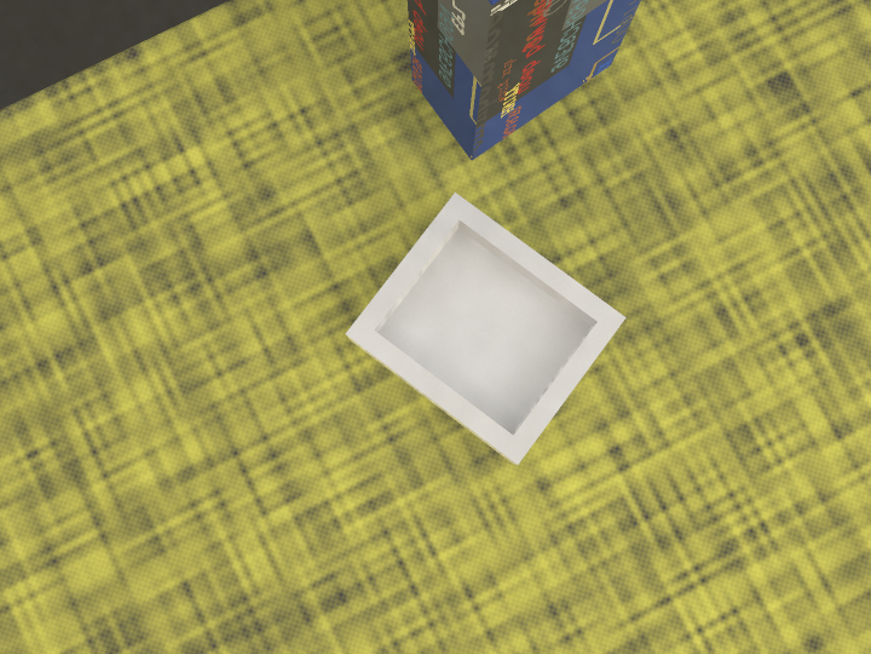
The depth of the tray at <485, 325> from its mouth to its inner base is 0.014 metres.
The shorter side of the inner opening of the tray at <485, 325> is 0.057 metres.
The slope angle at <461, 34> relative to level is 90 degrees.
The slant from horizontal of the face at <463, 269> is 0 degrees.
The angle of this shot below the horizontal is 82 degrees.
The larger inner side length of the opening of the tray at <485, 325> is 0.069 metres.
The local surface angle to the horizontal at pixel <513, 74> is 90 degrees.
